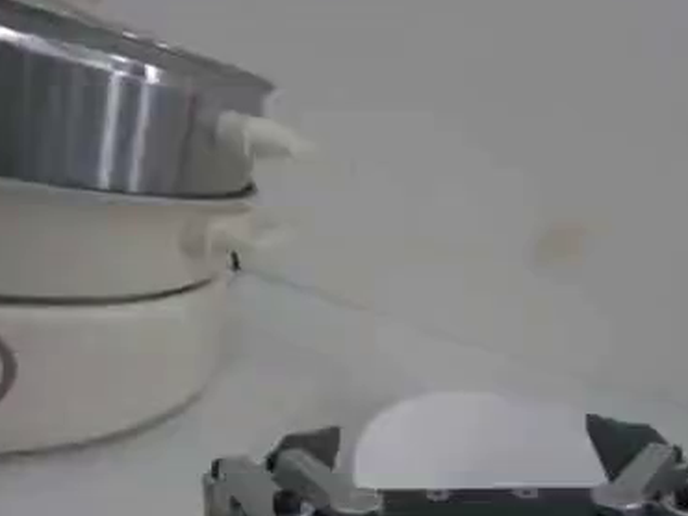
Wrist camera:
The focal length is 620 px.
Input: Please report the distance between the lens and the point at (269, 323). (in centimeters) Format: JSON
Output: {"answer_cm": 63.3}
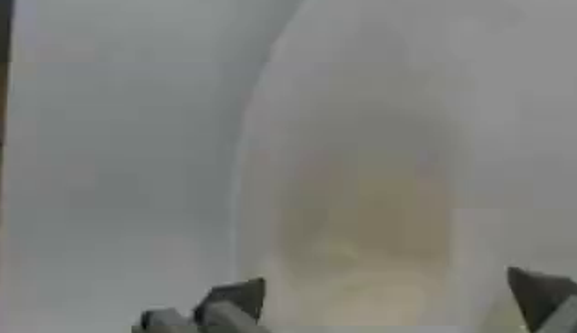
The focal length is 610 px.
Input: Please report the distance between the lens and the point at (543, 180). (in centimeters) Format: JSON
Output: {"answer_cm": 30.4}
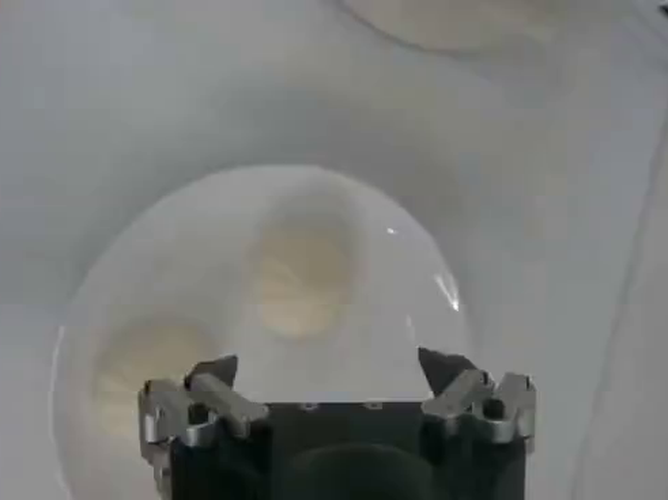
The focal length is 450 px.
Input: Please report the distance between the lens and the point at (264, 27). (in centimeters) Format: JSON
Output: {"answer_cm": 34.3}
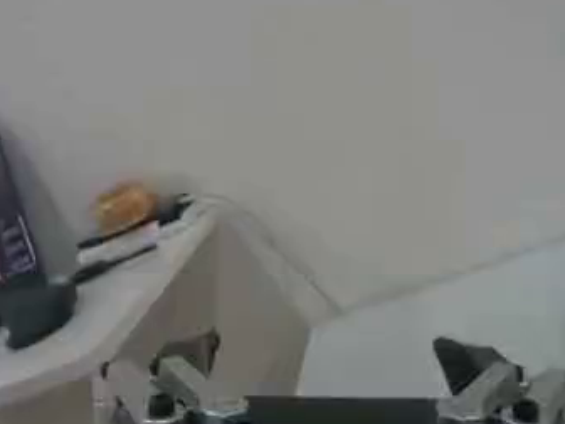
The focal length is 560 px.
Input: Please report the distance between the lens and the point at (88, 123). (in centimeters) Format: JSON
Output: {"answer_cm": 75.7}
